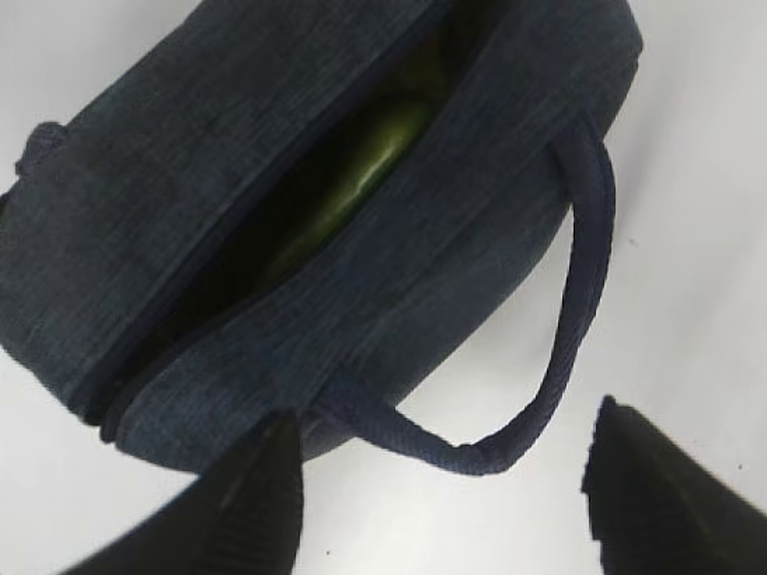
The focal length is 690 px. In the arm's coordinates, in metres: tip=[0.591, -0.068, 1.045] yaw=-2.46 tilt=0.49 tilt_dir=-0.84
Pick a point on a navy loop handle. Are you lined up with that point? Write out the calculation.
Navy loop handle: at (354, 407)
Spot straight below the gripper: (448, 387)
Error right in the image ≈ -0.027 m
Error up in the image ≈ 0.003 m
Image right, in the arm's axes = (cos(yaw), sin(yaw)) = (cos(-2.46), sin(-2.46)) = (-0.777, -0.630)
Image up, in the arm's axes = (-sin(yaw), cos(yaw)) = (0.630, -0.777)
Move = error right * image right + error up * image up = -0.027 * (-0.777, -0.630) + 0.003 * (0.630, -0.777) = (0.023, 0.015) m
Target = tip + move = (0.591, -0.068) + (0.023, 0.015) = (0.614, -0.053) m
Length of the move = sqrt(0.023^2 + 0.015^2) = 0.027 m
Lined up (within 0.02 m)? 0.027 >= 0.02, so no
